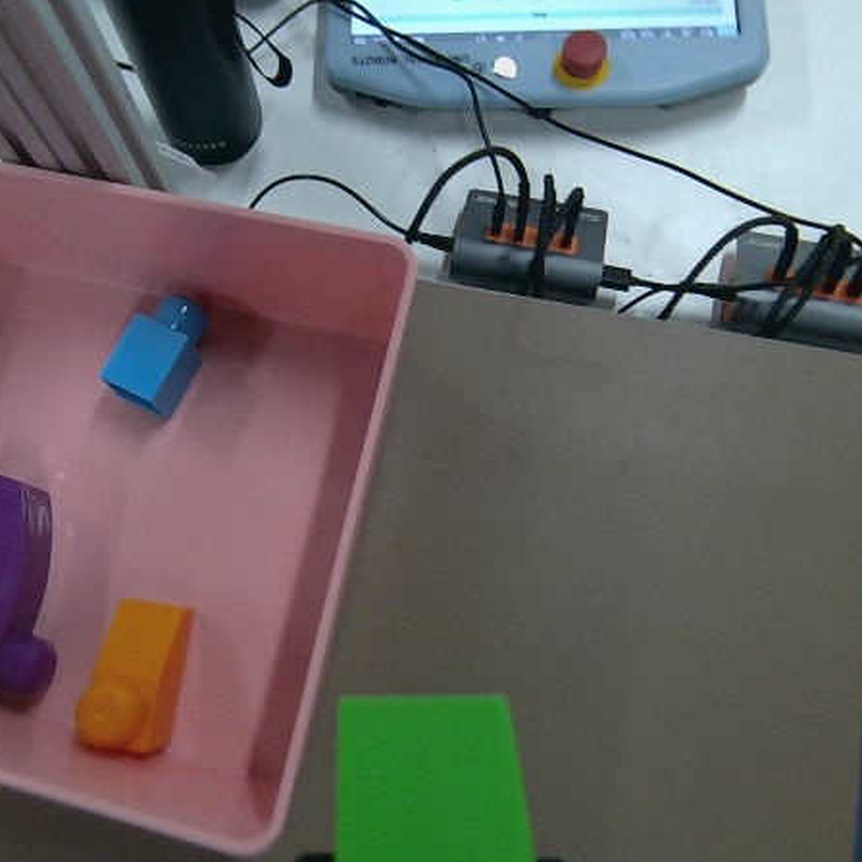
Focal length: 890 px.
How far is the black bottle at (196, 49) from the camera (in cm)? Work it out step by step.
Actual size ≈ 6.7 cm
Endpoints: (139, 74), (240, 31)
Size in the image = √((240 − 139)² + (74 − 31)²) = 110 px
Depth = focal length × actual size / size in the image = 890 × 6.7 / 110 = 54.2 cm
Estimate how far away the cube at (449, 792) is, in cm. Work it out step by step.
Actual size ≈ 3.2 cm
Endpoints: (337, 792), (524, 792)
Size in the image = 524 − 337 = 187 px
Depth = focal length × actual size / size in the image = 890 × 3.2 / 187 = 15.2 cm
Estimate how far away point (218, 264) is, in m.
0.428
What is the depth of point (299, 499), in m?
0.445
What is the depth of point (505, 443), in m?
0.450
